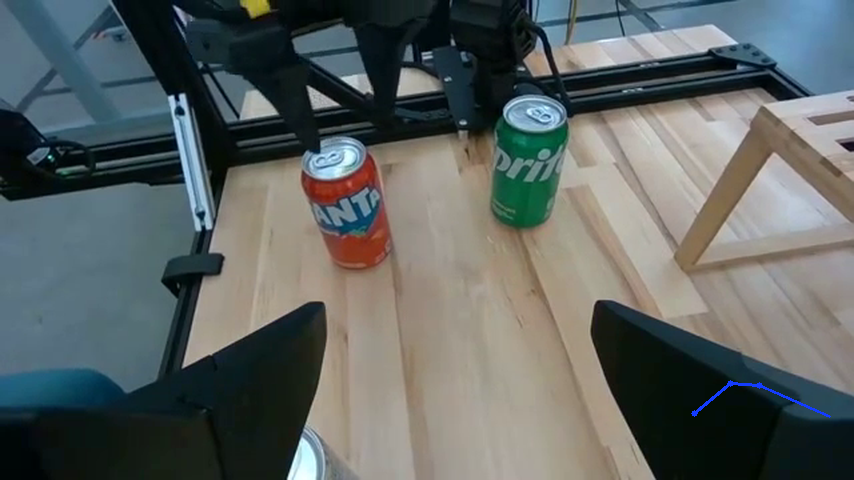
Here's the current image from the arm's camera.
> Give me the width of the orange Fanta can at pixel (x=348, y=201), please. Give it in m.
0.065
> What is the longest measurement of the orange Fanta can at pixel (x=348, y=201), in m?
0.131
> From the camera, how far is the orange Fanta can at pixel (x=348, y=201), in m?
0.362
